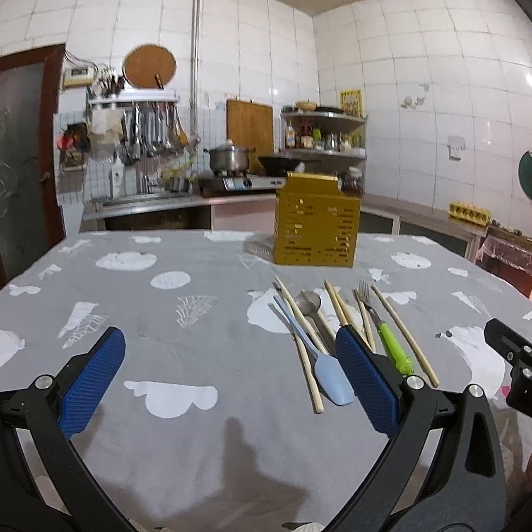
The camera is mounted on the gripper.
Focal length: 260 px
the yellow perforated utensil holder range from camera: 16.8 inches
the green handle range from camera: 8.8 inches
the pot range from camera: 56.1 inches
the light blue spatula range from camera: 7.4 inches
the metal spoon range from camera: 12.2 inches
